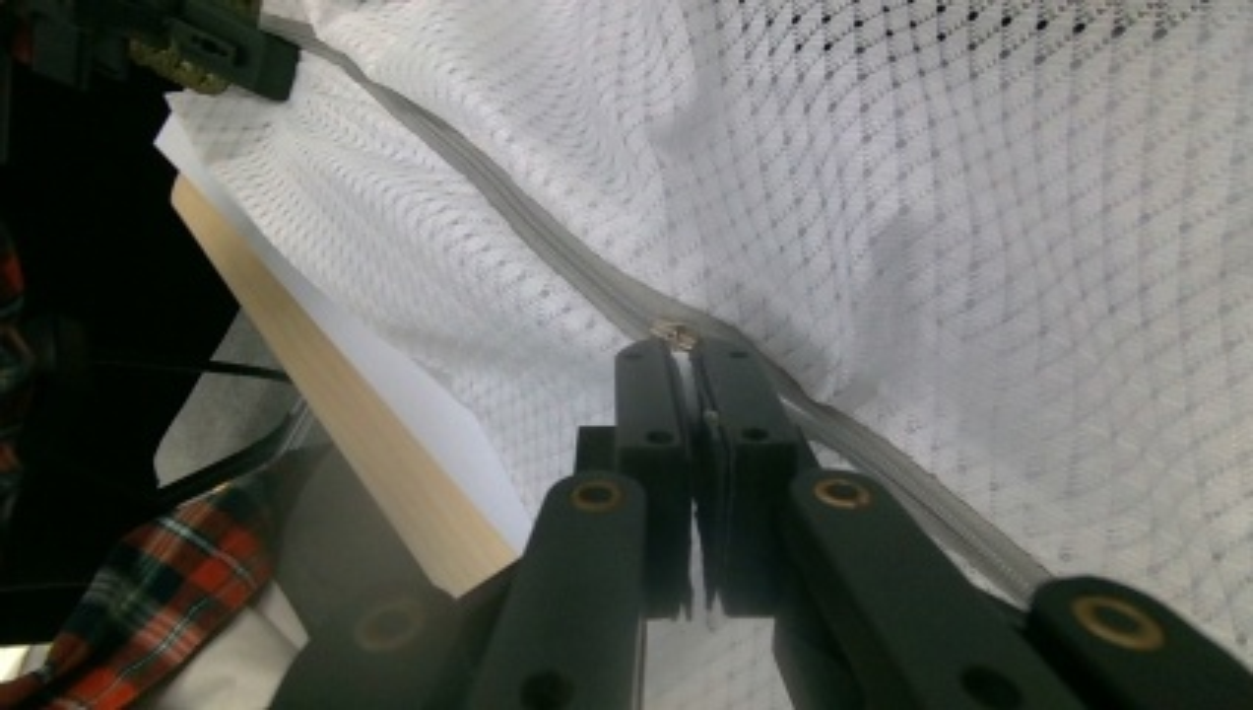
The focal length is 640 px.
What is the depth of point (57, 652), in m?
0.36
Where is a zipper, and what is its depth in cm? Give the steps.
Position in the image: (645, 315)
Edge pixels: (629, 337), (660, 294)
Size in the image = √((660 − 629)² + (337 − 294)²) = 53 px
Physical size ≈ 1.3 cm
Distance = focal length × physical size / size in the image = 640 × 1.3 / 53 = 15.7 cm
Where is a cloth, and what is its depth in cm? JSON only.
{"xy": [184, 569], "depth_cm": 40.6}
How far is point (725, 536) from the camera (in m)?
0.08
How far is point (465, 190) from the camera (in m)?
0.19
